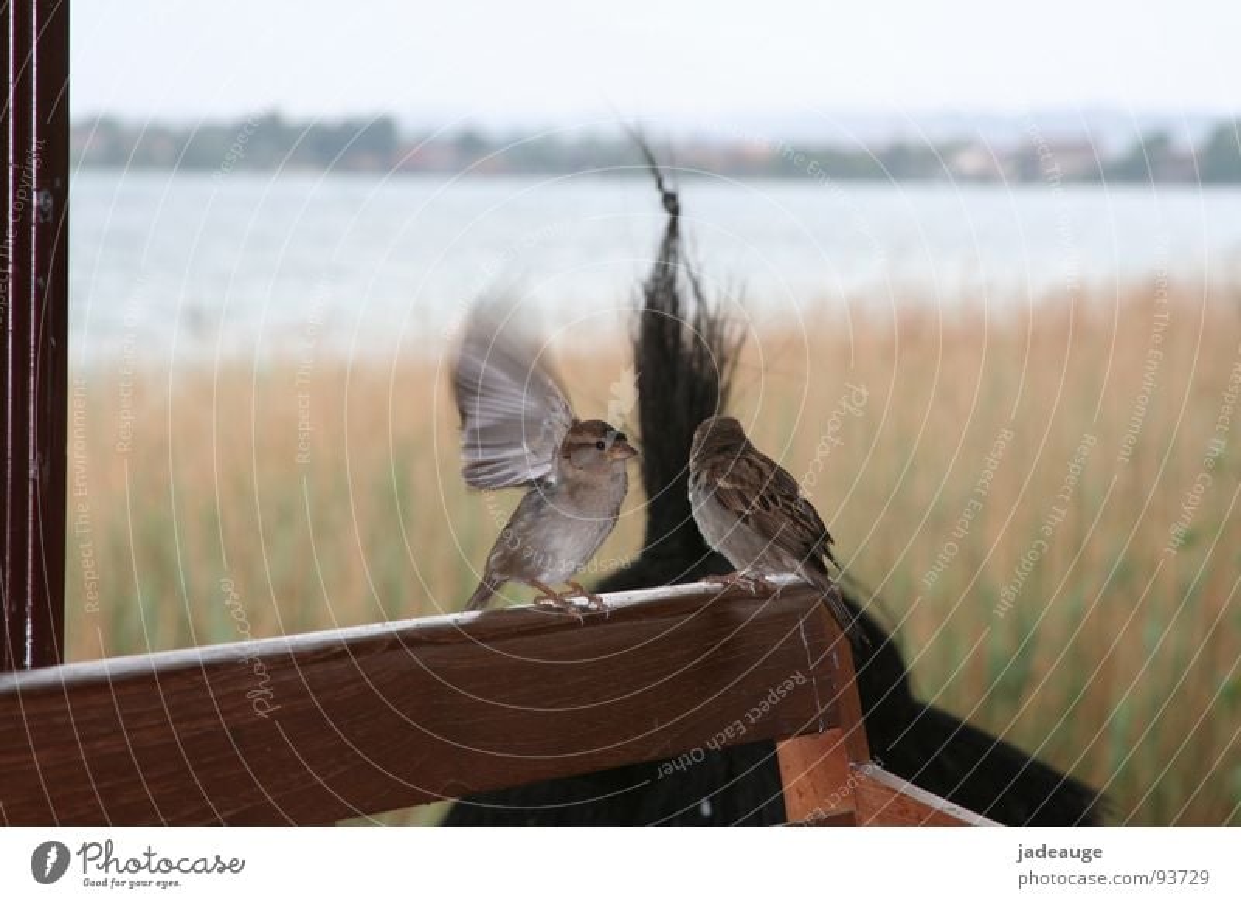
- the sparrow at (x=534, y=460) depth estimate: 135 cm
- the black bushy tuft at (x=681, y=556) observed depth: 159 cm
- the spot at pixel (x=1066, y=294) distance from viewpoint: 169 cm
- more remote of the spot at pixel (x=818, y=748) and the spot at pixel (x=1047, y=298): the spot at pixel (x=1047, y=298)
- camera range to the spot at pixel (x=642, y=532): 160 cm
- dist the black bushy tuft at (x=681, y=556) to the sparrow at (x=534, y=460): 27 cm
